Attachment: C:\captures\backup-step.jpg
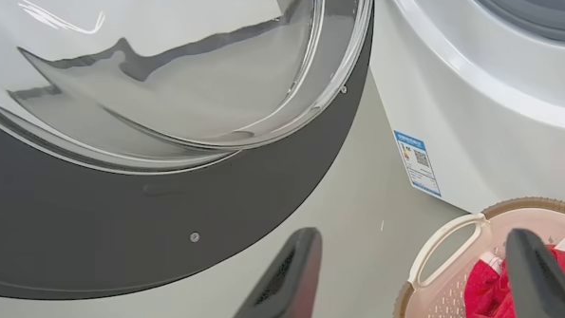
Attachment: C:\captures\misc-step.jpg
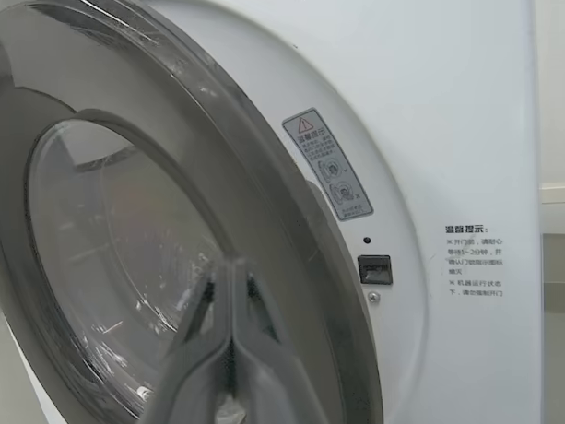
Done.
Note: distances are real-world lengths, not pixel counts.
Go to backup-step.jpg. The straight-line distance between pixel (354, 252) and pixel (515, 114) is 36.7 cm.
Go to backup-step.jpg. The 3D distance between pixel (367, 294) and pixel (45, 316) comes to 63.8 cm.
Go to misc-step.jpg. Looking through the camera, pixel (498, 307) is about 30.1 cm away.
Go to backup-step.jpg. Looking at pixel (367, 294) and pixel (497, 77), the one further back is pixel (367, 294).
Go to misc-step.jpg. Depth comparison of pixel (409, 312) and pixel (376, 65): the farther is pixel (409, 312).
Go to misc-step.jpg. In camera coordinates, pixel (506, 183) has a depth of 27.4 cm.
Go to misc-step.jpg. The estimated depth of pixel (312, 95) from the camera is 30.8 cm.
